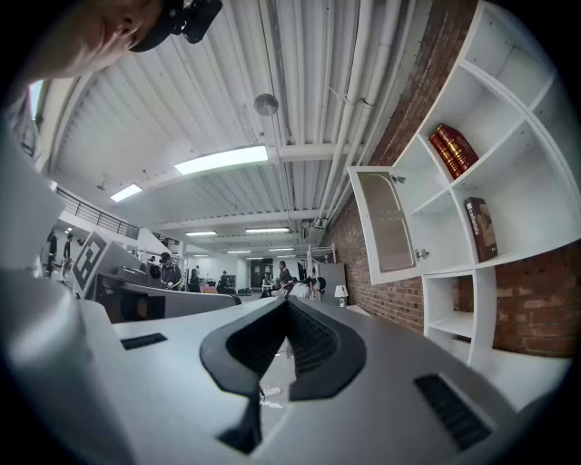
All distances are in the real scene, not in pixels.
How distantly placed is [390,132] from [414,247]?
1.112m

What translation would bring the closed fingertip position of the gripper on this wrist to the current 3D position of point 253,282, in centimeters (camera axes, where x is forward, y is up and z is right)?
(377.8, -151.2, -110.2)

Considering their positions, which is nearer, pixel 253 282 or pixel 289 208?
pixel 289 208

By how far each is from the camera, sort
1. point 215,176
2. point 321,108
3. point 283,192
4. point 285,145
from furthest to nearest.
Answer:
point 283,192, point 215,176, point 285,145, point 321,108

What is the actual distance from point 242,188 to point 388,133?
2361 millimetres

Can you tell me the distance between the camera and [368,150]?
130.2 cm

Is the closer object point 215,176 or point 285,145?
point 285,145

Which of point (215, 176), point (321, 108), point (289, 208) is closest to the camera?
point (321, 108)

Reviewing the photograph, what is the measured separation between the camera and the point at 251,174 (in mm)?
2144

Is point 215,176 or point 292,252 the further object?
point 292,252

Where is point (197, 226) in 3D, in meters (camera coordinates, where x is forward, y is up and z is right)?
(3.481, 0.114, -2.664)

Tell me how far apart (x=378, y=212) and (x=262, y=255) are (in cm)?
377.7

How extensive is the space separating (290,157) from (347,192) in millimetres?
1109

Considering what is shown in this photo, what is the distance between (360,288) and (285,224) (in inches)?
100.47

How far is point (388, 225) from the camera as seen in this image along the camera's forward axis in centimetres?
59.8

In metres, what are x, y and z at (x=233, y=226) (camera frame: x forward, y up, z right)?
(3.704, 0.113, -1.609)

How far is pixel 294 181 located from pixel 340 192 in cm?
85.0

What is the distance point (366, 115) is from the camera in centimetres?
87.7

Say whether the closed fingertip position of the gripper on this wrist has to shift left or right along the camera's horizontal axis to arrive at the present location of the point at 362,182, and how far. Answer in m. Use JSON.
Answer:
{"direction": "right", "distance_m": 0.404}

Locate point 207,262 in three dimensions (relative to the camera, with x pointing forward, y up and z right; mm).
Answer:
(3993, -1048, -2701)

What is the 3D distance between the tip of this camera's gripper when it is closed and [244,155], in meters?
1.546

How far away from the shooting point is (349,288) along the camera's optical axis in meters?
2.390

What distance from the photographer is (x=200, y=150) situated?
1.489m

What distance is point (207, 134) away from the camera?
130.6 centimetres

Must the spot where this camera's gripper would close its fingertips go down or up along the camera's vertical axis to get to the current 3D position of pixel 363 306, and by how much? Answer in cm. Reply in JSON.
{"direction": "down", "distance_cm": 107.5}

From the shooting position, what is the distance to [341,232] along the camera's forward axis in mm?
2766

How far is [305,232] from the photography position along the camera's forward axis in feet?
13.527
